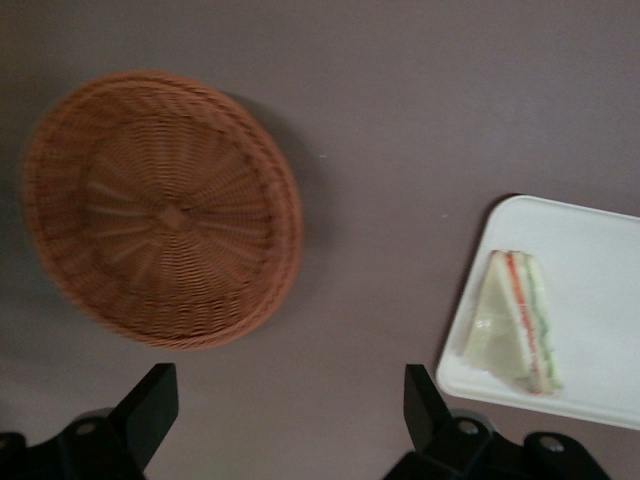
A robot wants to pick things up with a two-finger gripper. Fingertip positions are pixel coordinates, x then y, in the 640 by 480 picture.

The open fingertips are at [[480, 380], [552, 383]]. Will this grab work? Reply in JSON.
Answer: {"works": false, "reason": "slips"}

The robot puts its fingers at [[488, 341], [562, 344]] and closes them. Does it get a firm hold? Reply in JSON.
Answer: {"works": true}

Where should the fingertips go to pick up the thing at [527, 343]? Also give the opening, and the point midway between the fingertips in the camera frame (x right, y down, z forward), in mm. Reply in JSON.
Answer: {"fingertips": [[488, 334], [564, 336]], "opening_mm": 87, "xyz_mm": [236, 105, 448]}

